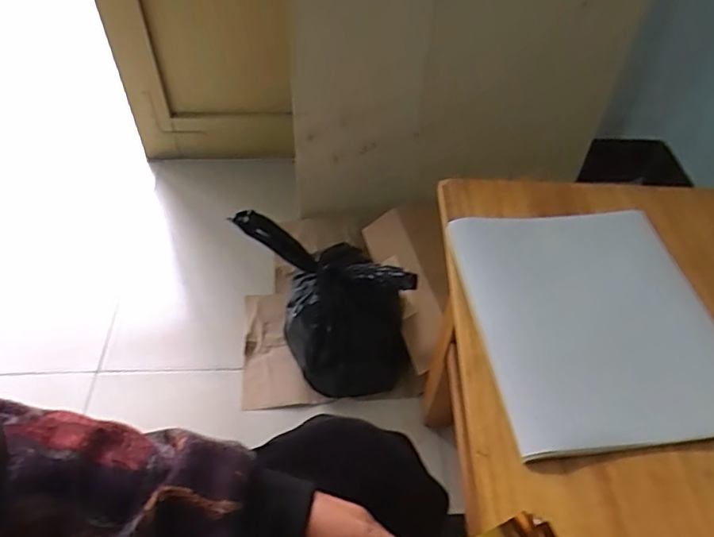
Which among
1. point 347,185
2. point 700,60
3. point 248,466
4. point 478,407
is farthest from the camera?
point 700,60

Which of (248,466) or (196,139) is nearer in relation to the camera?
(248,466)

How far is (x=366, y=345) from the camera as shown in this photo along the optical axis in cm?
89.6

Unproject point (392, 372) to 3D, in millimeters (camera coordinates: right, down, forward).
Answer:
(60, 178, 924)

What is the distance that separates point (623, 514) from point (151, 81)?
1128 millimetres

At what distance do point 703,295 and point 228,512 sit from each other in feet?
1.524

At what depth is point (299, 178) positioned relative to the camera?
115.4 centimetres

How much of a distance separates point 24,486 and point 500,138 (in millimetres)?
1033

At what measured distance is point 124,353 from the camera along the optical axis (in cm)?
117.7

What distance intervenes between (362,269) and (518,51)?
21.40 inches

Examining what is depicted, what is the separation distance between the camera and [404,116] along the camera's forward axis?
1085 millimetres

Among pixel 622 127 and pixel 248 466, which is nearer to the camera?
pixel 248 466

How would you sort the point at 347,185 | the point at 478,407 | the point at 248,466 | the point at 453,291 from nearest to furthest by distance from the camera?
1. the point at 248,466
2. the point at 478,407
3. the point at 453,291
4. the point at 347,185

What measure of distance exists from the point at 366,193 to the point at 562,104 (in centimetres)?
43.3

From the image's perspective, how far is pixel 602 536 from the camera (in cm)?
38.0

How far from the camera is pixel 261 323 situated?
39.75 inches

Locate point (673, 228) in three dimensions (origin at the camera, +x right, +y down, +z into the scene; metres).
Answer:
(0.333, -0.042, 0.571)

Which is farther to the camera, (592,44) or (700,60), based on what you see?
(700,60)

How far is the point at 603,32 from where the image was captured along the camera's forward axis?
0.996 meters

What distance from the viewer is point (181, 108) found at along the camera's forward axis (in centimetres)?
124.5

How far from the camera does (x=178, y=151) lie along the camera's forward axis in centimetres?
130.1

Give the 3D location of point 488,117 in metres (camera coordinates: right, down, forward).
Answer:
(0.267, -0.306, 1.104)

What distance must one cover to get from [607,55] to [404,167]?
43.0 centimetres
